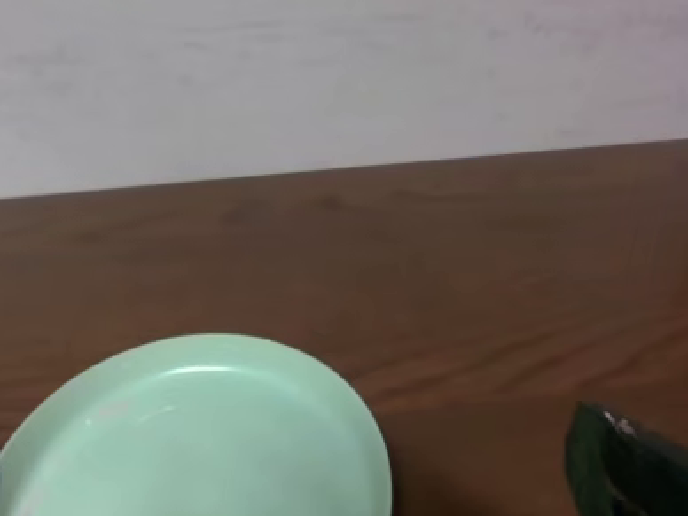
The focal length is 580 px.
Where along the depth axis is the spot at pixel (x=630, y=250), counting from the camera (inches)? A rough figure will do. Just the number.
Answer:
19
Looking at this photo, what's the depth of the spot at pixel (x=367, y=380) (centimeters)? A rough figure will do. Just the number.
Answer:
35
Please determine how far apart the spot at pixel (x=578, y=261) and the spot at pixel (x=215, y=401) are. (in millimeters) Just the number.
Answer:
309
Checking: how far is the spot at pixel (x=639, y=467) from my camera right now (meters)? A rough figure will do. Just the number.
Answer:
0.08
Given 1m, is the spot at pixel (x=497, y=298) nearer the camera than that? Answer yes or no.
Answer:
Yes
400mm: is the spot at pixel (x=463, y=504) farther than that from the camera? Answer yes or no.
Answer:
No
